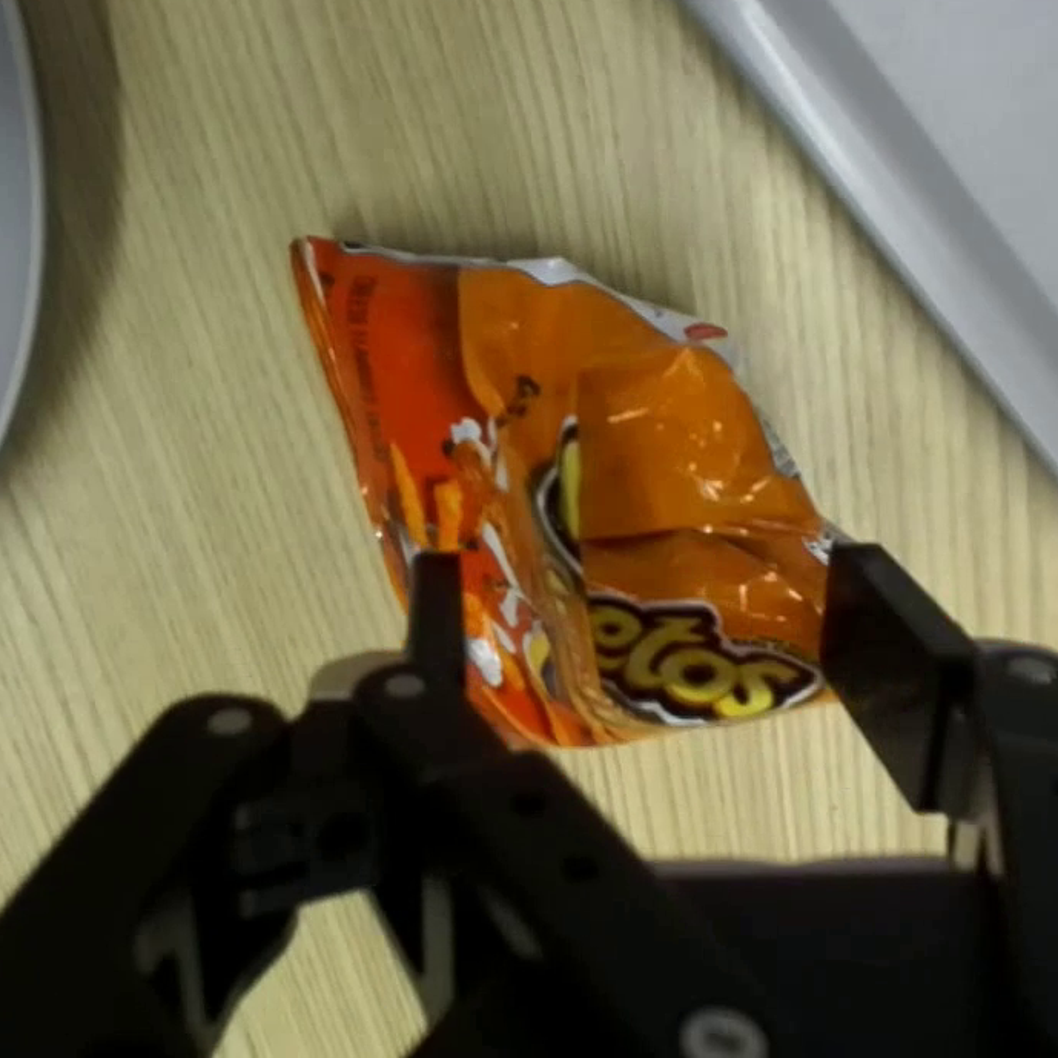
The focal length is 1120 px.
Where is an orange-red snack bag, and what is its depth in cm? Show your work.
Location: (565, 449)
Endpoints: (516, 262), (667, 729)
Span in pixels = √((667 - 516)² + (729 - 262)²) = 491 px
Real span ≈ 8.3 cm
Distance = focal length · real span / span in pixels = 1120 · 8.3 / 491 = 18.9 cm
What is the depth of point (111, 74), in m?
0.215
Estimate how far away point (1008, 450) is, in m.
0.240
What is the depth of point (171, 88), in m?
0.216
